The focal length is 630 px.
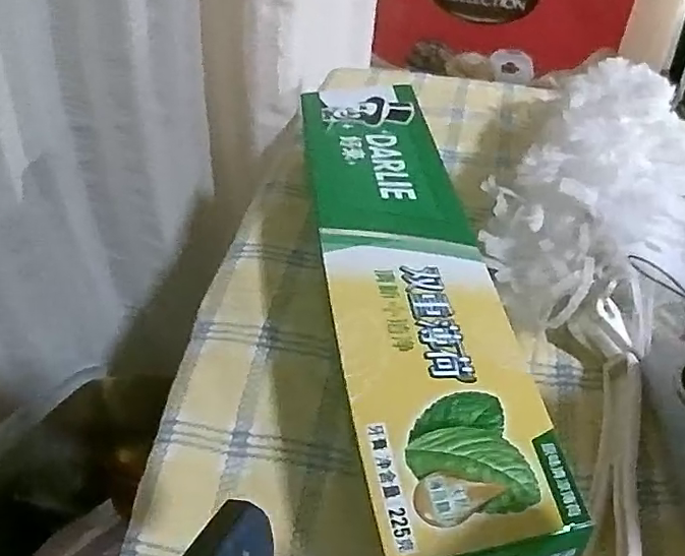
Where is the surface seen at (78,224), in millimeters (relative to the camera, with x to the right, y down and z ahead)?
(-194, -41, 428)

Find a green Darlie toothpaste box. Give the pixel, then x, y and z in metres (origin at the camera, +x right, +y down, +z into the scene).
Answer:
(423, 330), at (0.025, 0.016, 0.191)

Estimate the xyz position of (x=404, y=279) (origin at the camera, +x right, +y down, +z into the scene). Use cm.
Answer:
(2.0, 0.0, 20.7)

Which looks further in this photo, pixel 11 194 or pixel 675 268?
pixel 11 194

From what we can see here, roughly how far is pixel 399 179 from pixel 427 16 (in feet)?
1.51

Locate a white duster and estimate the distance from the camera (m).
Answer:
(609, 178), 0.222 m

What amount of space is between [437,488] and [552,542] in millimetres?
33

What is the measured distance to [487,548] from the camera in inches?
5.55

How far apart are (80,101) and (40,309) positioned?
0.14 metres

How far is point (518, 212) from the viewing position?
22.3 cm

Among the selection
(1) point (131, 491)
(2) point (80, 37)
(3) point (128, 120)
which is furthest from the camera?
(1) point (131, 491)

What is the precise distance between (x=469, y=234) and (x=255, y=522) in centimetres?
14.6

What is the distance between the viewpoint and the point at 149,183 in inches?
16.68

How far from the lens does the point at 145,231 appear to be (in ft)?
1.49

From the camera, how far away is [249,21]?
0.36 meters

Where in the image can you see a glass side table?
(7, 490)

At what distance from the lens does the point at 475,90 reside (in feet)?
1.27

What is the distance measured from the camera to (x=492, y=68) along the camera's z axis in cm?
66.4

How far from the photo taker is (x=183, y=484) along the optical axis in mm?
204

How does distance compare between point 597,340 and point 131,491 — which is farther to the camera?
point 131,491
